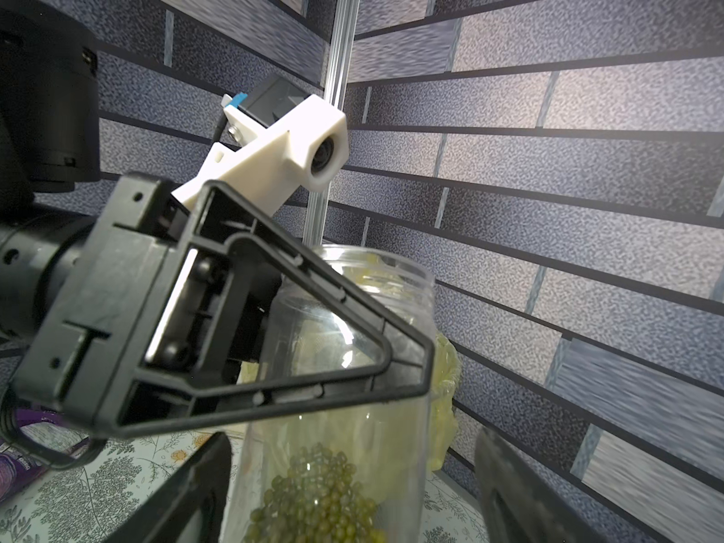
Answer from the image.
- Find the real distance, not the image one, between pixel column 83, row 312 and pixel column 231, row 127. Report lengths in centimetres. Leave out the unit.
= 10.4
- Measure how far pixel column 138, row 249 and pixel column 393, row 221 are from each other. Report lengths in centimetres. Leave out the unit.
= 58.3
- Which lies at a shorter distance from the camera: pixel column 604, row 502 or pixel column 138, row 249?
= pixel column 138, row 249
